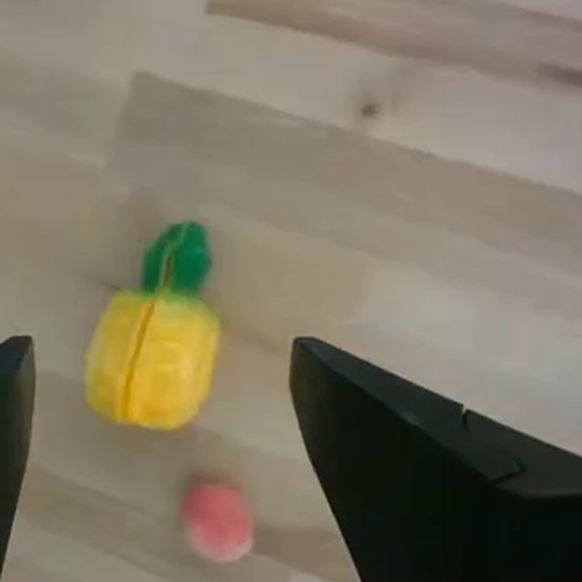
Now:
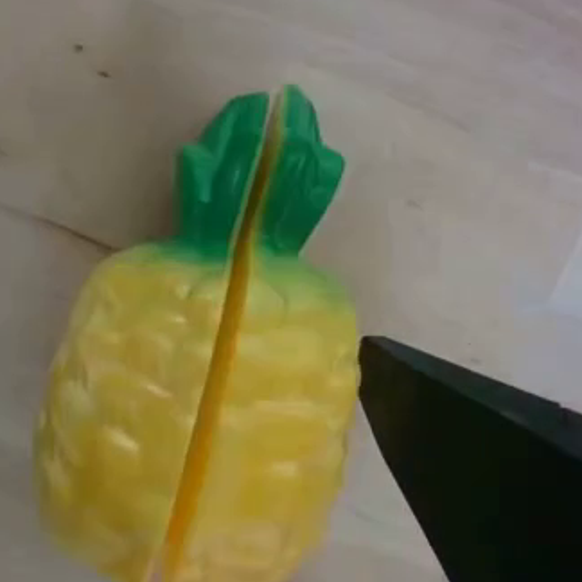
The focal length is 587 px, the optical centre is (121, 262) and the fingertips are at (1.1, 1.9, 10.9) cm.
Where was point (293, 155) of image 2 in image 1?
[184, 252]
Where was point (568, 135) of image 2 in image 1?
[354, 233]
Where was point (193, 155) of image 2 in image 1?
[145, 250]
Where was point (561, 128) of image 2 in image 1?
[350, 230]
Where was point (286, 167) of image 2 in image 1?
[181, 257]
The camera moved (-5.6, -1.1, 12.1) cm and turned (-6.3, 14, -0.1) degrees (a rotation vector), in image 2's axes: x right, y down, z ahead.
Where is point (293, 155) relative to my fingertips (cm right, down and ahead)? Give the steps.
In image 1: (184, 252)
Lens distortion: small
Corrected for the turn = (184, 252) rotated by (6.3, -14, 0.1) degrees = (40, 187)
Shift in x = 40 - 293 = -253 px
Pixels from centre = 40 - 121 = -81 px
Depth = (focal length * move right - pixels from centre * move ahead) / shift = (587 * (-5.6) - (-81) * 12.1) / (-253) = (-3287.2 - (-980.1)) / (-253) = -2307.1 / (-253) = 9.1 cm
Right of the camera = (x - centre x) * depth / focal length = (293 - 121) * 9.1 / 587 = 2.7 cm
Down from the camera = (y - centre y) * depth / focal length = (155 - 262) * 9.1 / 587 = -1.7 cm
Offset = (right, down, depth) - fingertips = (2.7, -1.7, 9.1) - (1.1, 1.9, 10.9) = (1.6, -3.6, -1.8) cm
Between the fingers? no
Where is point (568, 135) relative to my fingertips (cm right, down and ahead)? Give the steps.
In image 1: (354, 233)
Lens distortion: small
Corrected for the turn = (354, 233) rotated by (6.3, -14, 0.1) degrees = (201, 172)
Shift in x = 201 - 568 = -367 px
Pixels from centre = 201 - 121 = 80 px
Depth = (focal length * move right - pixels from centre * move ahead) / shift = (587 * (-5.6) - 80 * 12.1) / (-367) = (-3287.2 - 968) / (-367) = -4255.2 / (-367) = 11.6 cm
Right of the camera: about 9.0 cm
Down from the camera: about -2.5 cm
Offset = (right, down, depth) - fingertips = (9.0, -2.5, 11.6) - (1.1, 1.9, 10.9) = (7.9, -4.4, 0.7) cm
Between the fingers? no
